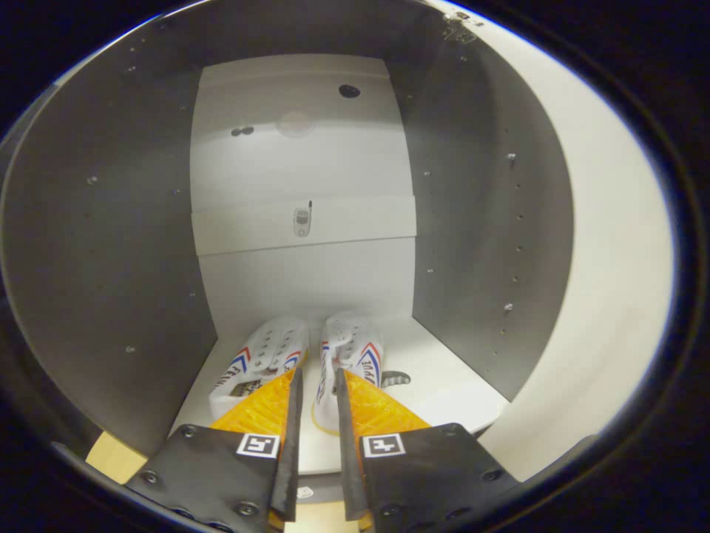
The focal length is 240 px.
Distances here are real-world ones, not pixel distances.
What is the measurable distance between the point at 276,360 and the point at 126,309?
0.169 meters

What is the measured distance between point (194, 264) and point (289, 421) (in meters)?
0.308

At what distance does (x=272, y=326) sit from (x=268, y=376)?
12.7 cm

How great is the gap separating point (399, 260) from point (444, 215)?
11.9cm

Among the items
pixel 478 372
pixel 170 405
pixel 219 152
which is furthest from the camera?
pixel 219 152

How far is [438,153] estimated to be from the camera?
27.5 cm

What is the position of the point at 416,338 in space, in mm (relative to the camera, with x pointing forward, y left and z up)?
(334, -92, -119)

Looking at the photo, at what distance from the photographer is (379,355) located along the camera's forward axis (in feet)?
0.885

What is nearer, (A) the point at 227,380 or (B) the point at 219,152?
(A) the point at 227,380

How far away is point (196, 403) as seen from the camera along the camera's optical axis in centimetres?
18.4

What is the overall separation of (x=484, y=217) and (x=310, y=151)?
10.13 inches

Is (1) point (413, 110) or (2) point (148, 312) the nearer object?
(2) point (148, 312)

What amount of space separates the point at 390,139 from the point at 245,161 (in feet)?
0.746

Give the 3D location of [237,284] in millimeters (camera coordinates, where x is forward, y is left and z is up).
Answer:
(337, 177, -31)

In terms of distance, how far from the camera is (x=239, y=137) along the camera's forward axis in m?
0.286

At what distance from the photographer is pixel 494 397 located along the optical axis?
19.2 centimetres

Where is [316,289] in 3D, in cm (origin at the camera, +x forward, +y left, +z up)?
(36.8, 5.9, -4.1)

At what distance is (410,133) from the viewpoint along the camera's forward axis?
1.067ft

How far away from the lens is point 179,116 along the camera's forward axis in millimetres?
206

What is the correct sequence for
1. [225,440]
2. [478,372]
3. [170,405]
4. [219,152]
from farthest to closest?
[219,152] → [478,372] → [170,405] → [225,440]

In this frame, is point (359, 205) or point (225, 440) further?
point (359, 205)

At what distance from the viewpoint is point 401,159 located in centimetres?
35.0

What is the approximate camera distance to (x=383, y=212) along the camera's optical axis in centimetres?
36.1
